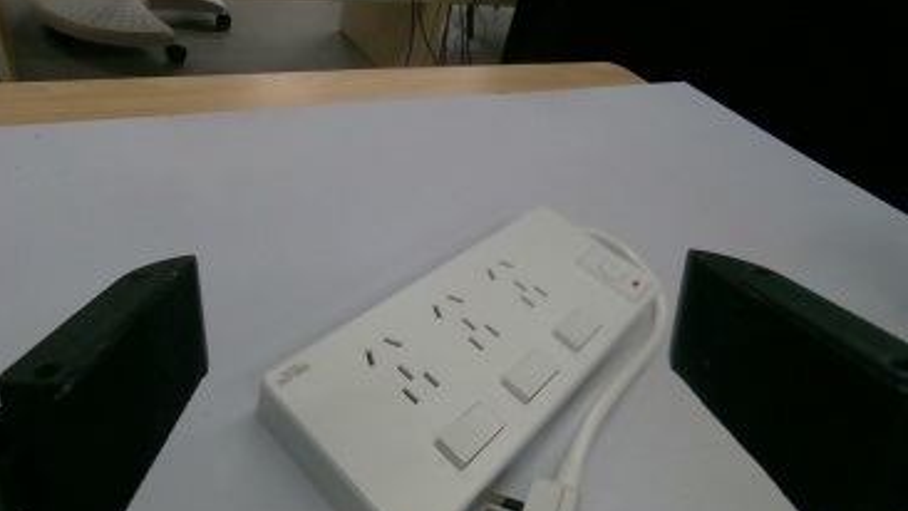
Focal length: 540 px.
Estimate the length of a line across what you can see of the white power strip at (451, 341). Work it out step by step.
Actual span: about 8.5 cm
Edge pixels: (406, 288), (530, 436)
Span in pixels = sqrt((530 - 406)^2 + (436 - 288)^2) = 193 px
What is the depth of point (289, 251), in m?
0.299
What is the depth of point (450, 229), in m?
0.343
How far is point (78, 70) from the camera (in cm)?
152.9
